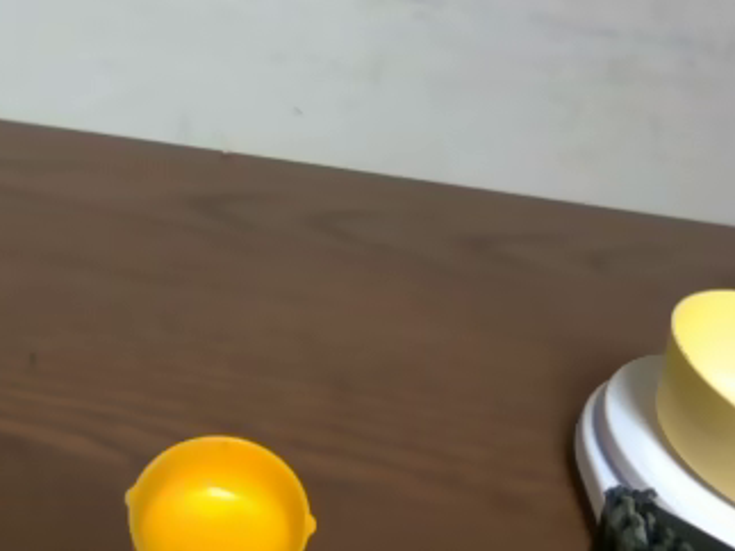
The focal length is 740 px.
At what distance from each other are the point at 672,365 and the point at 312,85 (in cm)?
35.8

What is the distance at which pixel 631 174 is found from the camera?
0.650 meters

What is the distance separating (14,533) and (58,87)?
40.5 centimetres

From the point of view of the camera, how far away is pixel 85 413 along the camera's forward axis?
320 millimetres

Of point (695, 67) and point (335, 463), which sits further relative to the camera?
point (695, 67)

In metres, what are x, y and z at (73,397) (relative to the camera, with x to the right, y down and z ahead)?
(-0.137, 0.057, 0.327)

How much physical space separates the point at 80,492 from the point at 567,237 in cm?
42.2

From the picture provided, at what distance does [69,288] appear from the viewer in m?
0.399

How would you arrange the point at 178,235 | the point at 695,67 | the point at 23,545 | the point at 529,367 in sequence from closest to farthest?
the point at 23,545 < the point at 529,367 < the point at 178,235 < the point at 695,67

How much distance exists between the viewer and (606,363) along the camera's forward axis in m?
0.452

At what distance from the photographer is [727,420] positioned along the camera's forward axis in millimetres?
297

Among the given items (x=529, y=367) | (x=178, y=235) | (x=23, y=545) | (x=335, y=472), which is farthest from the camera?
(x=178, y=235)

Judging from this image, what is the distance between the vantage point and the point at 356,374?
391 mm

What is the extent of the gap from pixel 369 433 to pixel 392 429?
1.2 centimetres

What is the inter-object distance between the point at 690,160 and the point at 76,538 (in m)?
0.567

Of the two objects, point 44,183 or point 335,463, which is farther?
point 44,183

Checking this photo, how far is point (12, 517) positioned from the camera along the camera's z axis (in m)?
0.266

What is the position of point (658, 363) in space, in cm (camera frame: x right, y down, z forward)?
(14.1, 4.4, 38.6)

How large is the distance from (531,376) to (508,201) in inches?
9.39

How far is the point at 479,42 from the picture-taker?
57.6cm

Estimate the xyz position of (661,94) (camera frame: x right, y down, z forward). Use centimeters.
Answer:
(22.5, -14.1, 61.4)

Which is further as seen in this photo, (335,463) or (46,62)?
(46,62)

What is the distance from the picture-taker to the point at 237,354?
0.383 metres
